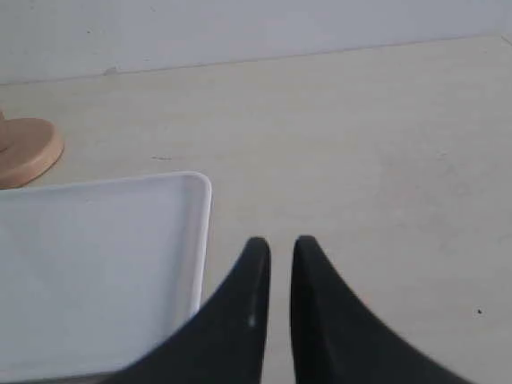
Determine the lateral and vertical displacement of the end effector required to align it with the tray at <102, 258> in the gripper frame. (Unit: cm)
Left 14.7 centimeters, down 13.8 centimeters.
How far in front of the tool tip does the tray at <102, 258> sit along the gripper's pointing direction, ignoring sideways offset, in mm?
211 millimeters.
